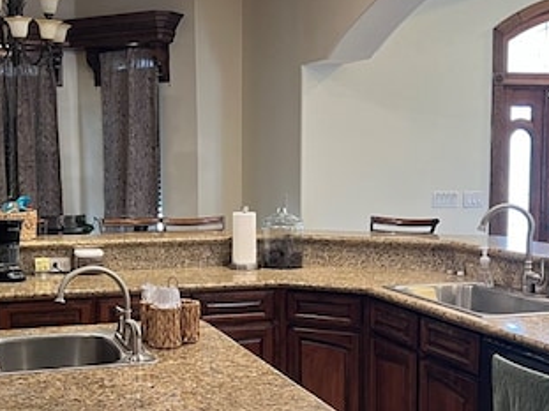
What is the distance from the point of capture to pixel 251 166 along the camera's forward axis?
21.7 ft

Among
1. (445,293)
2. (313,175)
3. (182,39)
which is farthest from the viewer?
(182,39)

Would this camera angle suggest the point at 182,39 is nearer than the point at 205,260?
No

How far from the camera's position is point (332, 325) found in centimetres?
391

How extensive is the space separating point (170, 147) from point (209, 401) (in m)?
5.00

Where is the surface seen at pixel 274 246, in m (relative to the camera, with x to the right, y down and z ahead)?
(0.00, 0.22, 4.37)

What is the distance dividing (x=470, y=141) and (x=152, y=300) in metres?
4.12

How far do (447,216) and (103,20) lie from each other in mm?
3173

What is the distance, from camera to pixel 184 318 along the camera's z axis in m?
2.53

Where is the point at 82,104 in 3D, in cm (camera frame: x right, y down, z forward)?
(-168, -88, 715)

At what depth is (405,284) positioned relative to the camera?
12.7 feet

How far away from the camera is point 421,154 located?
19.7 feet

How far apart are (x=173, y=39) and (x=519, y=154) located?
2.82 metres

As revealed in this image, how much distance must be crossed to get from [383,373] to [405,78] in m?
2.79

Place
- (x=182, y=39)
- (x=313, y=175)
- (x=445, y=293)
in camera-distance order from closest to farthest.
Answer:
(x=445, y=293) → (x=313, y=175) → (x=182, y=39)

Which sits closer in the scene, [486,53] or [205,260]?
[205,260]

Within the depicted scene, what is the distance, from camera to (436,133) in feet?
19.8

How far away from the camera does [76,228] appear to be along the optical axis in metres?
5.05

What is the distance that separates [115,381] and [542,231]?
16.5ft

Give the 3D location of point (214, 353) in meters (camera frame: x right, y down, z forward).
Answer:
(-0.18, 0.44, 2.44)

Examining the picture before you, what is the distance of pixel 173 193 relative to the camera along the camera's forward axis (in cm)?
682

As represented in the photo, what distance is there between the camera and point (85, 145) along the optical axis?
23.5ft
